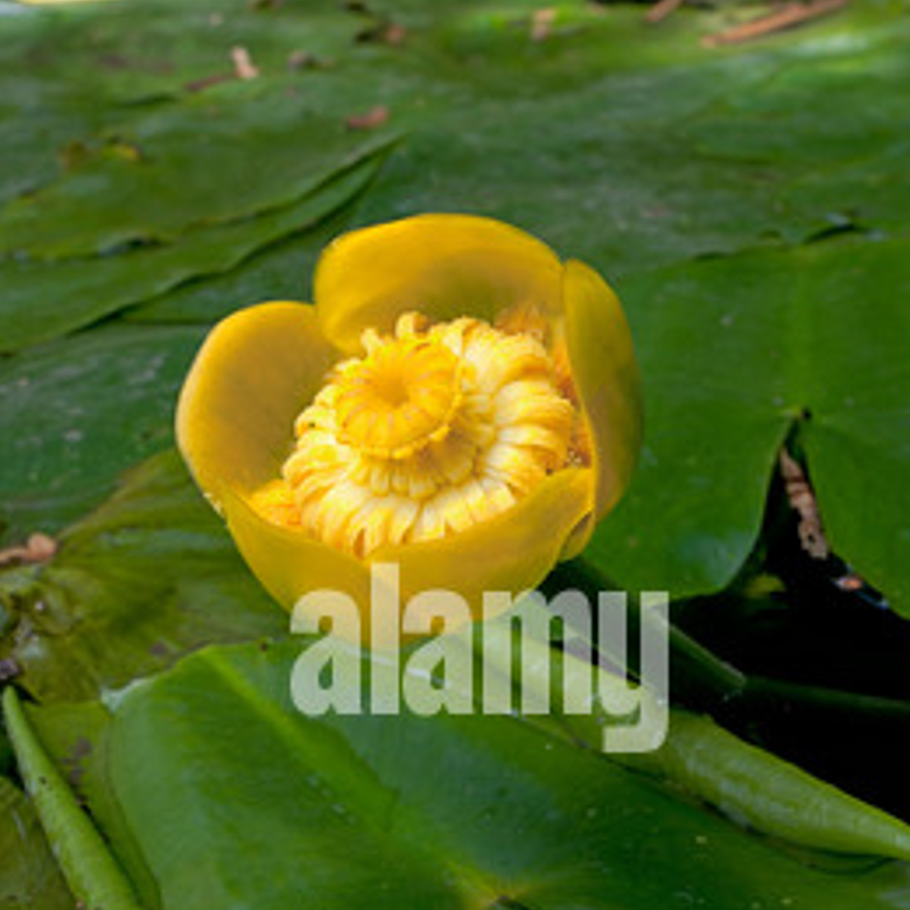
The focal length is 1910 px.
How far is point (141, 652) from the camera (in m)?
0.278
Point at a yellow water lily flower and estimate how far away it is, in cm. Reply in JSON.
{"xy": [418, 414], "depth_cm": 23.0}
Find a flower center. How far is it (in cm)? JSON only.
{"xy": [428, 432], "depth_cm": 23.1}
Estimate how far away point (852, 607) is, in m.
0.286
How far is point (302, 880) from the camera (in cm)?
23.8
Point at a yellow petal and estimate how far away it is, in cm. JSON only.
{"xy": [603, 383], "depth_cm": 22.3}
